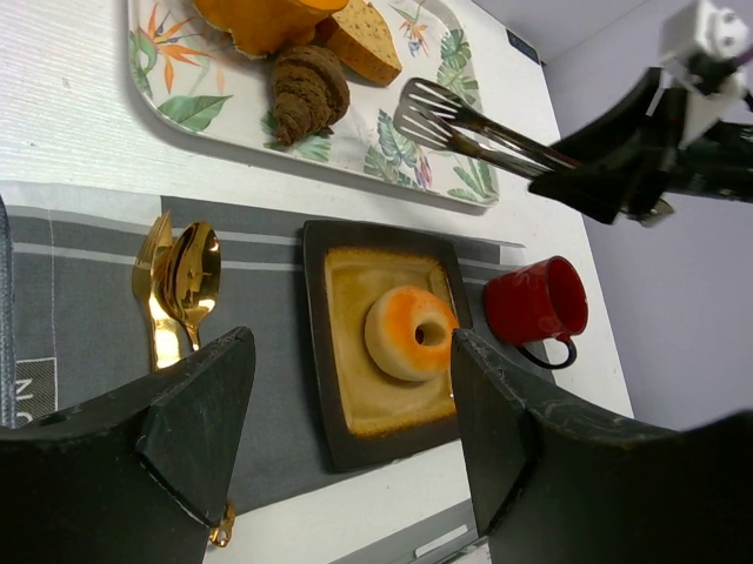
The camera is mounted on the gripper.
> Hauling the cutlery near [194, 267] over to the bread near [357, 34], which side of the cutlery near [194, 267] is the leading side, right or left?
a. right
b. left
a
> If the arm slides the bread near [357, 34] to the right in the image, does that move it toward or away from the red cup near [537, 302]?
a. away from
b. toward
b
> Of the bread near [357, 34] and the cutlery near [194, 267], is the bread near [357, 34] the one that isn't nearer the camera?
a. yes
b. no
a
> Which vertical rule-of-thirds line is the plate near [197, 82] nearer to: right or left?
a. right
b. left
b
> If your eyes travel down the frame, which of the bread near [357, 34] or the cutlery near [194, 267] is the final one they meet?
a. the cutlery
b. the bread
a
